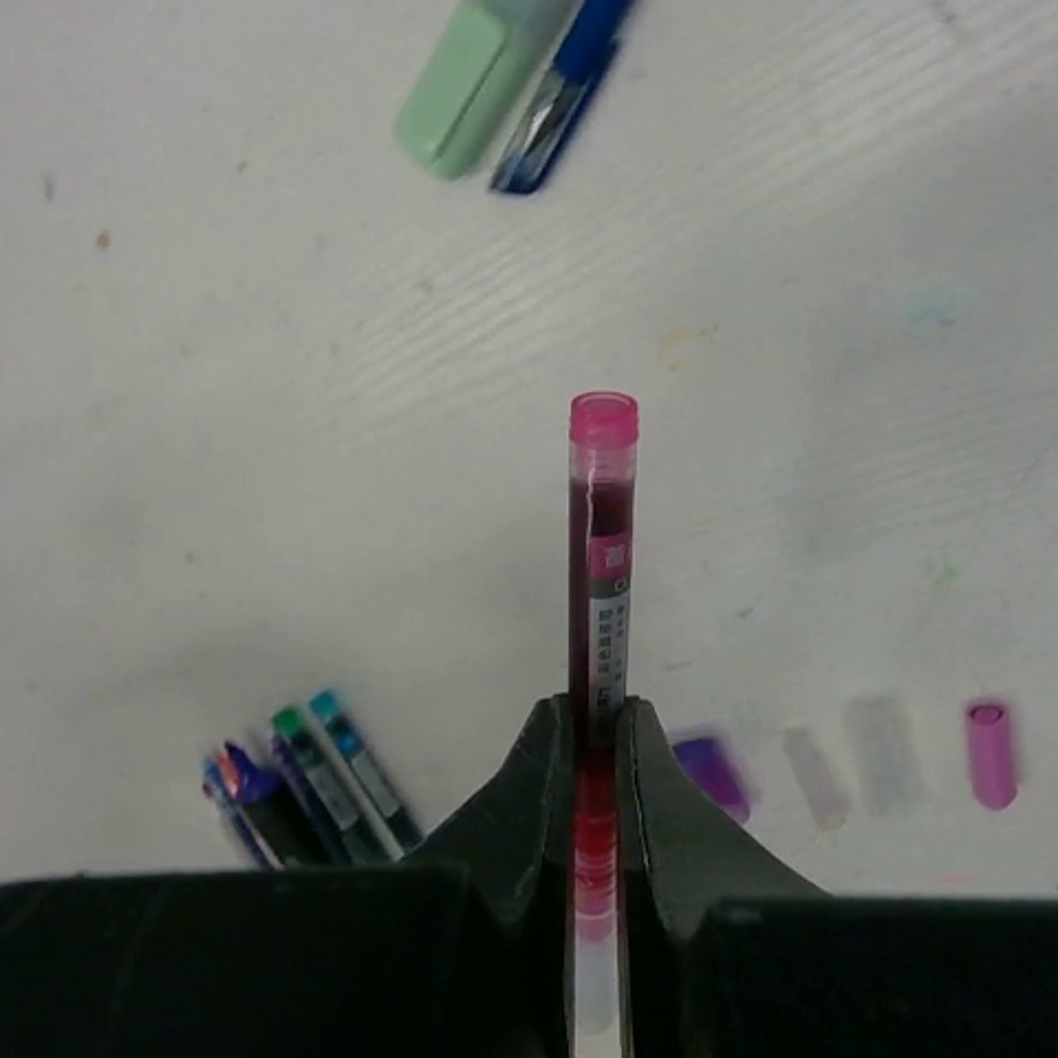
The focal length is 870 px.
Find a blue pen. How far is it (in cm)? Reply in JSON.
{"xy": [583, 56], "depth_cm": 22.3}
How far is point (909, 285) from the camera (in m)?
0.23
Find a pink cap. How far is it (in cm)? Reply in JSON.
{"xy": [990, 721], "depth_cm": 25.9}
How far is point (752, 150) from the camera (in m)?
0.23
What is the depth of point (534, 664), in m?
0.32
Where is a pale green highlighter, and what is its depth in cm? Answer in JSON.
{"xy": [490, 49], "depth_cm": 22.3}
